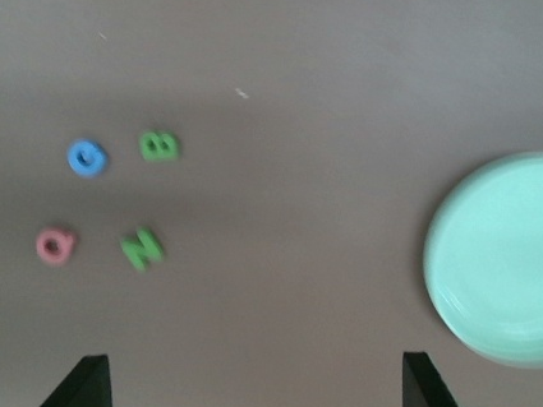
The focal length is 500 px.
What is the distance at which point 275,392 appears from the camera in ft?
1.707

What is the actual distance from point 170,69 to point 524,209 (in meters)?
0.353

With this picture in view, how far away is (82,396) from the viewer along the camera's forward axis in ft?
0.432

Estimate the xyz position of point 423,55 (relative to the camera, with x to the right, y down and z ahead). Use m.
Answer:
(0.135, -0.132, 0.429)

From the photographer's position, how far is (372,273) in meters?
0.482

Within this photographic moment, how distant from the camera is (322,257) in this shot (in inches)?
18.92

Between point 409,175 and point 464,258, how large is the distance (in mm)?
98

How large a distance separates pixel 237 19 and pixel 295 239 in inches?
8.23

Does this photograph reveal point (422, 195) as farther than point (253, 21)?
Yes

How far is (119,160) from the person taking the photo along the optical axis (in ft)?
1.533

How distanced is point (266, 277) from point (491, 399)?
0.268 meters

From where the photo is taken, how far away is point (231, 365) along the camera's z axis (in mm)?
515

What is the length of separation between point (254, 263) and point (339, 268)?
0.269 feet

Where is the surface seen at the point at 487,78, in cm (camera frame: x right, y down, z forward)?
(19.4, -11.2, 43.0)

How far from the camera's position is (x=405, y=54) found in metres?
0.429

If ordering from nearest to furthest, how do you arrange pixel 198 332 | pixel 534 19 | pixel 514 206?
pixel 534 19, pixel 514 206, pixel 198 332

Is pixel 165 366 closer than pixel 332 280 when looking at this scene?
No

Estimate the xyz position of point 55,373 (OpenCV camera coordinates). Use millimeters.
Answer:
(-224, 177, 528)

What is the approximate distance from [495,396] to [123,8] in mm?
524

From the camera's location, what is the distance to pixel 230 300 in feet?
1.629

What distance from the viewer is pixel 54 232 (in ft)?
1.576

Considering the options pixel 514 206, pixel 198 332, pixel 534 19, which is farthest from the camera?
pixel 198 332

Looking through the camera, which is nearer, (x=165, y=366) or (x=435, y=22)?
(x=435, y=22)
